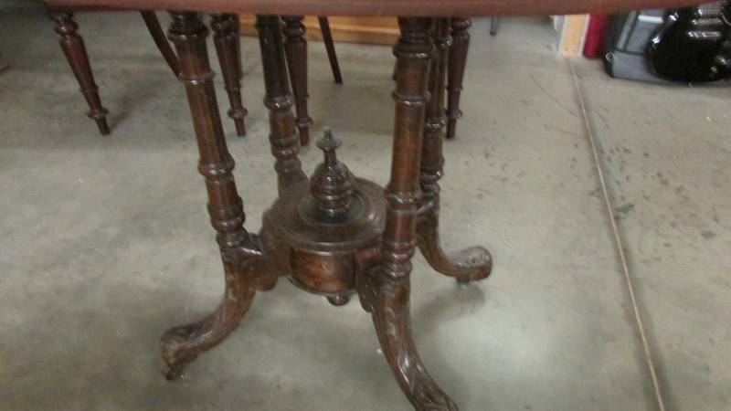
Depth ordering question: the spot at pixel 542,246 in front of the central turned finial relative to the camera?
No

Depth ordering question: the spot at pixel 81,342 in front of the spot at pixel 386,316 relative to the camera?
No

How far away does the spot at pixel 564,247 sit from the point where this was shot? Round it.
Roughly 1.9 meters

